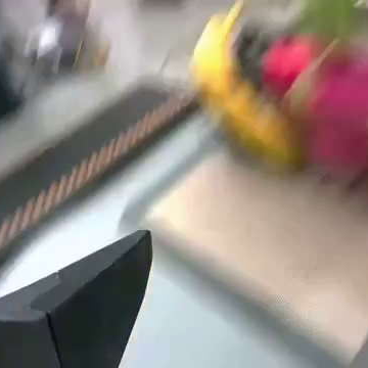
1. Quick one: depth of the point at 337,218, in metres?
0.310 metres
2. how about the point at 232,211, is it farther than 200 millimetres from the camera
yes
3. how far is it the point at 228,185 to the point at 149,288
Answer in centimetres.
14.3 centimetres
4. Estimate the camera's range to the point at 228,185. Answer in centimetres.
38.3 centimetres
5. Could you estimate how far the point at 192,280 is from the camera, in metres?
0.309 metres
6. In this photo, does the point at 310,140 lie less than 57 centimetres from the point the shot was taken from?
yes
